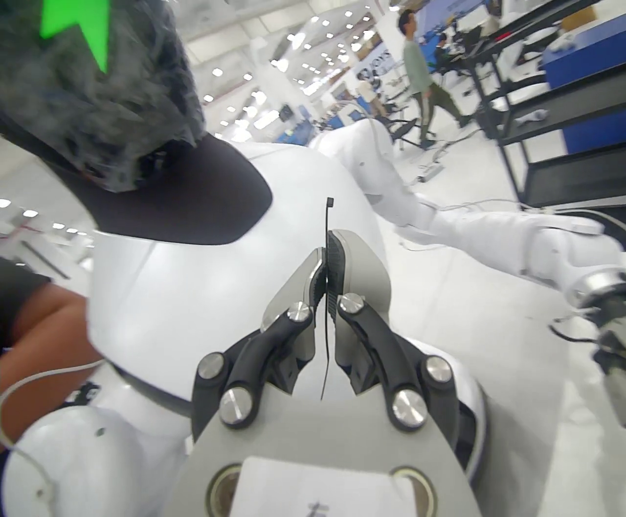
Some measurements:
[request] Range to point x=182, y=382, in mm? Number only.
[reply] 158
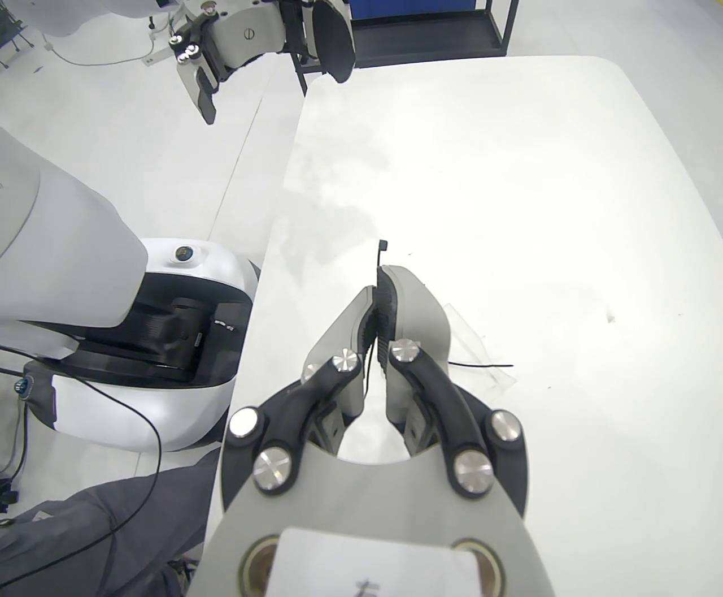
[request] Range to point x=103, y=190, in mm? Number only.
[reply] 1425
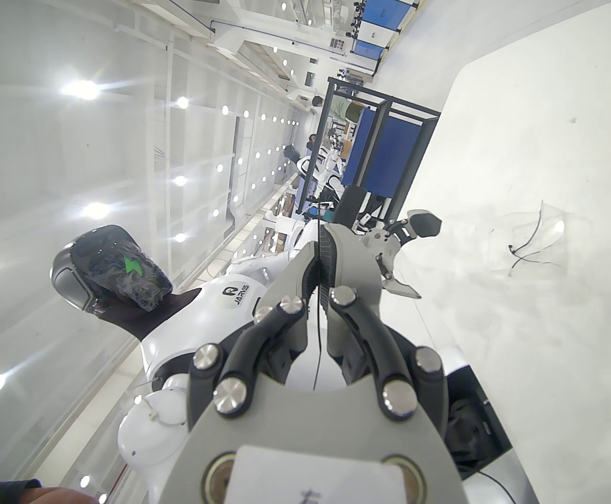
[request] Range to point x=189, y=156, in mm? Number only.
[reply] 4160
